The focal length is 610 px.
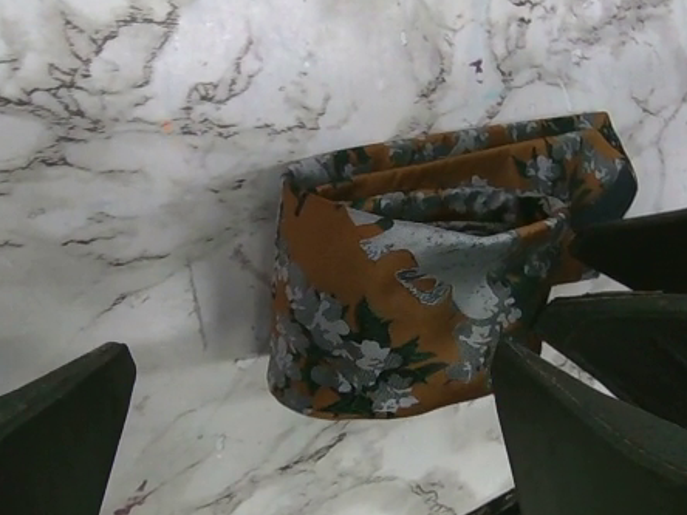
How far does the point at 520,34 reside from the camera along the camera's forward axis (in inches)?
9.75

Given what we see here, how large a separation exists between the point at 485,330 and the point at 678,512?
116 millimetres

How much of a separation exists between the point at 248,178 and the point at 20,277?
0.072m

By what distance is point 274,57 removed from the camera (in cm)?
19.0

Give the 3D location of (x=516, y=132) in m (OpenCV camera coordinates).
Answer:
(0.071, -0.051, 0.252)

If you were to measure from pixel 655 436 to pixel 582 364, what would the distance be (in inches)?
4.64

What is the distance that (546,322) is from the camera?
19.9 centimetres

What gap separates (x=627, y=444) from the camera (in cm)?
8.4

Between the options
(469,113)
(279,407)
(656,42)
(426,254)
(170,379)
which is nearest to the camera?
(426,254)

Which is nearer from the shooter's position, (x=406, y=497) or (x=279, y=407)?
(x=279, y=407)

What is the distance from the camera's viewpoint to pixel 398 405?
178 millimetres

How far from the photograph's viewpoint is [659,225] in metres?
0.229

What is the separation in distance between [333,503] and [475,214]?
0.129 m

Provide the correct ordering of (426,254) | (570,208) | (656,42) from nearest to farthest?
1. (426,254)
2. (570,208)
3. (656,42)

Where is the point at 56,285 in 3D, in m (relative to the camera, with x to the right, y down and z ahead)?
(-0.080, 0.008, 0.167)

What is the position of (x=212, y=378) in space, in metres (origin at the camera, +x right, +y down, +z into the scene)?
(-0.044, 0.040, 0.200)

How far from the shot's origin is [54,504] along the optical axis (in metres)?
0.107

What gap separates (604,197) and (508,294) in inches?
4.81

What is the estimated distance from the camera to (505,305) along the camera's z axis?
0.186m

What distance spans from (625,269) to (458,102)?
9.5cm

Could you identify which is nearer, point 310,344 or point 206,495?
point 310,344

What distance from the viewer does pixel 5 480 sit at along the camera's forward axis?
0.091 meters

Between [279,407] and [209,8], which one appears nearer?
[209,8]
